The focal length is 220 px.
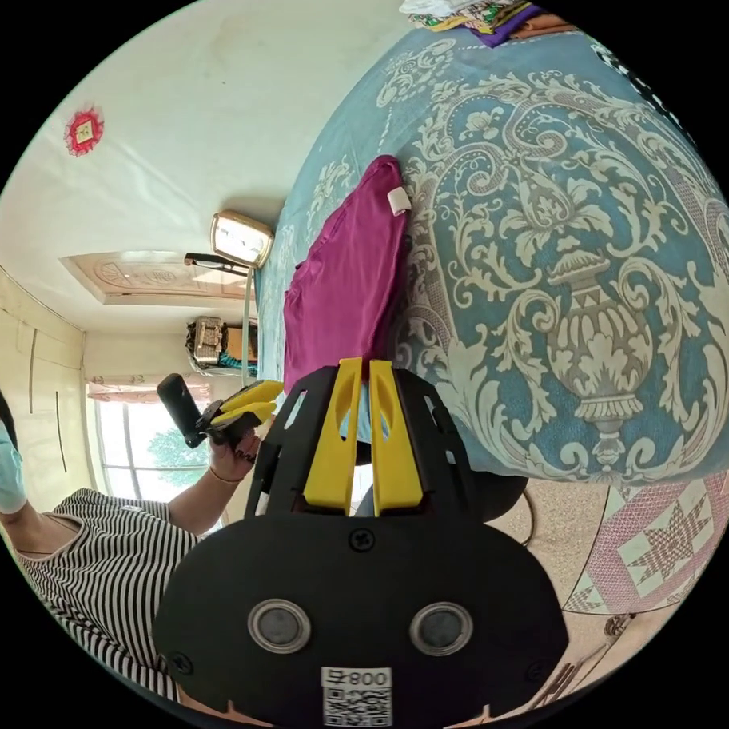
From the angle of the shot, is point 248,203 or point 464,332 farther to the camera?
point 248,203

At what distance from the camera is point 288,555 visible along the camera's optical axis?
0.041 meters

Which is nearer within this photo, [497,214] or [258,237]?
[497,214]

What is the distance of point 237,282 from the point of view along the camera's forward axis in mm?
2459

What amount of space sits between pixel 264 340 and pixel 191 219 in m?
1.130

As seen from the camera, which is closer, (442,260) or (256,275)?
(442,260)

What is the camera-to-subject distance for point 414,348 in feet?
0.996

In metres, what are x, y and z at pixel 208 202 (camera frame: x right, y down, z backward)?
(-1.054, -1.096, -1.056)

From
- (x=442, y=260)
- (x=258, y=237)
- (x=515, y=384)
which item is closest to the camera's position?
(x=515, y=384)

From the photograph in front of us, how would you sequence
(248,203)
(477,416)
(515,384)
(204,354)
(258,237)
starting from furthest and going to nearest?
(204,354) > (258,237) > (248,203) > (477,416) > (515,384)

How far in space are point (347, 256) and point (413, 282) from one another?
21.3 cm

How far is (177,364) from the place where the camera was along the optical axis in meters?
3.390

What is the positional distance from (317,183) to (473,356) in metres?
0.922

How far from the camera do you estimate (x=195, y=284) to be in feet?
7.474

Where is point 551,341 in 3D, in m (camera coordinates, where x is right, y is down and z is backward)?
(0.164, -0.021, -0.156)

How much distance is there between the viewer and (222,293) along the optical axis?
270.1 cm

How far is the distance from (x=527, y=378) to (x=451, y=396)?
90 millimetres

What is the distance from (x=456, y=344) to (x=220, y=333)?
12.289 feet

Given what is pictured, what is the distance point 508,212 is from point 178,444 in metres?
5.454

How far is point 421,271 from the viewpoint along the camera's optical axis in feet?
0.983

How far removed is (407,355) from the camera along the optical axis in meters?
0.315

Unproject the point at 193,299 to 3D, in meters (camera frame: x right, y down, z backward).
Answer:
(-2.469, -0.945, -2.597)

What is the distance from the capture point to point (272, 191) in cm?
110.7
